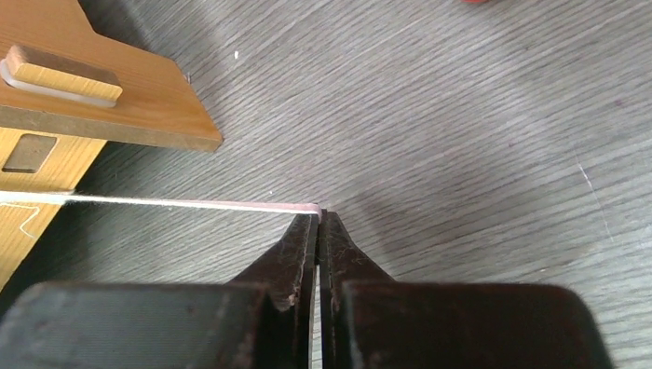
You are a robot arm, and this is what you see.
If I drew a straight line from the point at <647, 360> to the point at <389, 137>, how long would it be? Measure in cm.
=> 10.8 cm
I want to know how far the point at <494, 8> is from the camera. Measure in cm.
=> 14.3 cm
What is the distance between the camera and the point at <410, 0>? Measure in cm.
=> 15.8 cm
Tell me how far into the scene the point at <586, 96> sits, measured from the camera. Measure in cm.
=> 12.9 cm
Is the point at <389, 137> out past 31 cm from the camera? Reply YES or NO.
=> NO
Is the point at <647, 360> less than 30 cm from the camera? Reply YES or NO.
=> YES
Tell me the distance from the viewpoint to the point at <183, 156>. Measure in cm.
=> 22.0 cm
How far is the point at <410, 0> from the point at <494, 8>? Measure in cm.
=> 3.3 cm
